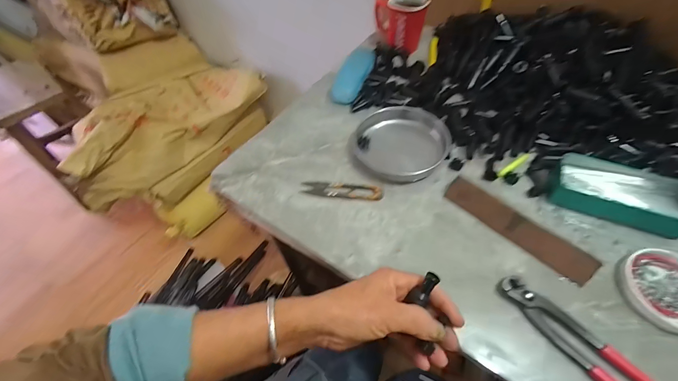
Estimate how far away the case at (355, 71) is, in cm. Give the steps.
Edge pixels: (367, 47), (337, 103)
Real size ~ 12.4 cm
Size in pixels = sqrt((367 - 337)**2 + (103 - 47)**2) = 64 px
Focal length ~ 290 px
Distance = focal length * real size / size in pixels = 290 * 12.4 / 64 = 56.2 cm
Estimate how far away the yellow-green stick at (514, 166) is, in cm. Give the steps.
Edge pixels: (498, 177), (530, 153)
Real size ~ 5.8 cm
Size in pixels = sqrt((530 - 498)**2 + (177 - 153)**2) = 40 px
Distance = focal length * real size / size in pixels = 290 * 5.8 / 40 = 42.0 cm
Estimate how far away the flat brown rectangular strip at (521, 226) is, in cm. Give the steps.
Edge pixels: (448, 187), (592, 275)
Real size ~ 21.0 cm
Size in pixels = sqrt((592 - 448)**2 + (275 - 187)**2) = 169 px
Distance = focal length * real size / size in pixels = 290 * 21.0 / 169 = 36.0 cm
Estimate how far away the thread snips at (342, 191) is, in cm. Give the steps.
Edge pixels: (303, 189), (383, 195)
Real size ~ 11.5 cm
Size in pixels = sqrt((383 - 303)**2 + (195 - 189)**2) = 80 px
Distance = focal length * real size / size in pixels = 290 * 11.5 / 80 = 41.7 cm
